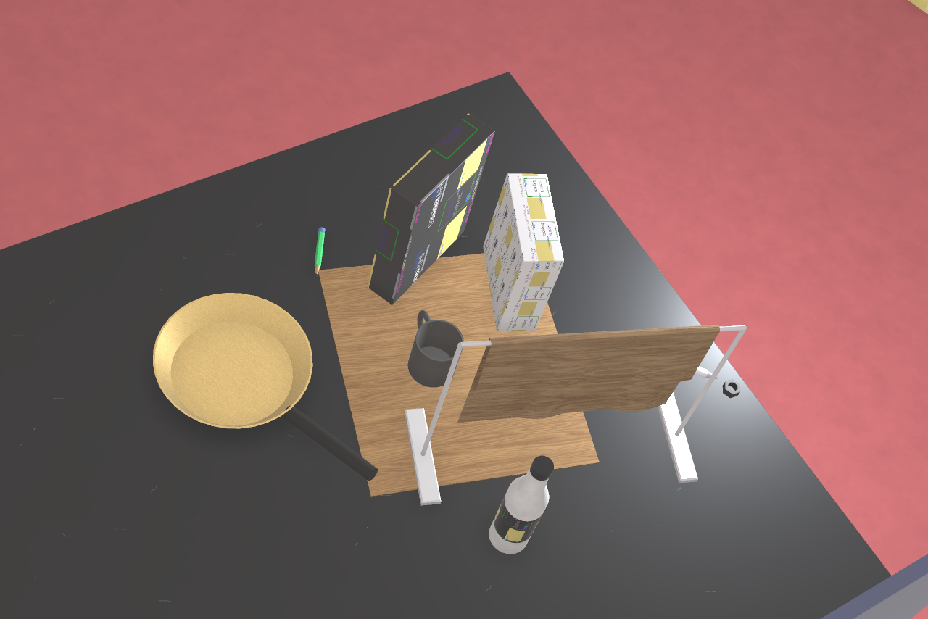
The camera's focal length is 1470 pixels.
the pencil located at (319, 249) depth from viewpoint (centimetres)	241
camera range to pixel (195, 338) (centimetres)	228
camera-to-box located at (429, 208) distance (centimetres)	223
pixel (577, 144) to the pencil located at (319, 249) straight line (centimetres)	154
